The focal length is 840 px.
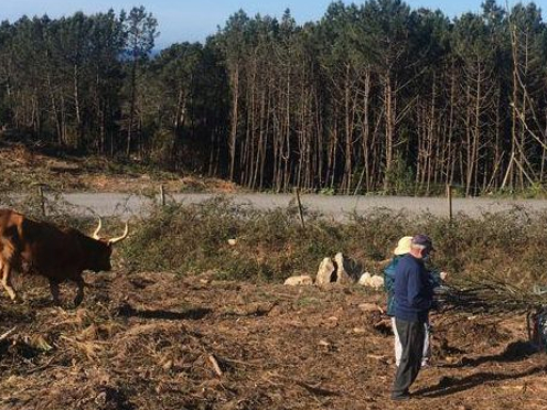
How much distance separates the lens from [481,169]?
49590 mm

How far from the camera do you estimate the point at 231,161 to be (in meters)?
52.6

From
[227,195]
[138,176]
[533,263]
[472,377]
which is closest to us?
[472,377]

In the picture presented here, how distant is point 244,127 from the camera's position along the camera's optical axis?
178 ft

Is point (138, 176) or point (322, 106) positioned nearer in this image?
point (138, 176)

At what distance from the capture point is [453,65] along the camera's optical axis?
4574cm

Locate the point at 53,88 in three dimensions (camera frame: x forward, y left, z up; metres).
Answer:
(51.53, 13.65, 7.22)

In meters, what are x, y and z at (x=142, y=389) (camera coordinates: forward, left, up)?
(7.62, 1.19, -1.68)

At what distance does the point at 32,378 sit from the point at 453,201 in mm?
20666

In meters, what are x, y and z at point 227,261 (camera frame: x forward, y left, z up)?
(17.22, 0.94, -1.16)

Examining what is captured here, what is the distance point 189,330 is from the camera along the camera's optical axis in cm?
970

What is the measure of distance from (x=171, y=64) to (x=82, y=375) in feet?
148

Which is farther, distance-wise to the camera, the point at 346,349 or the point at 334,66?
the point at 334,66

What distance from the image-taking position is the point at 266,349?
30.9 feet

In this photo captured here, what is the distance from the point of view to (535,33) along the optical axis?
4939 centimetres

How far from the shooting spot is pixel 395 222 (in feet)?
61.5

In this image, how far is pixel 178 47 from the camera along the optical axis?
5520 centimetres

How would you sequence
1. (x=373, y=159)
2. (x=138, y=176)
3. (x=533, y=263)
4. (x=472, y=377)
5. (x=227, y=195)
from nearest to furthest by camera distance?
(x=472, y=377) → (x=533, y=263) → (x=227, y=195) → (x=138, y=176) → (x=373, y=159)

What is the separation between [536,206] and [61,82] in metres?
34.6

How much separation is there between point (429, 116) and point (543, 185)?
43.5m

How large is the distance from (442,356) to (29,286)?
236 inches

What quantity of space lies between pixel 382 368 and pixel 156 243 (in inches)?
384

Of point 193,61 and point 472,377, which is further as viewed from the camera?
point 193,61
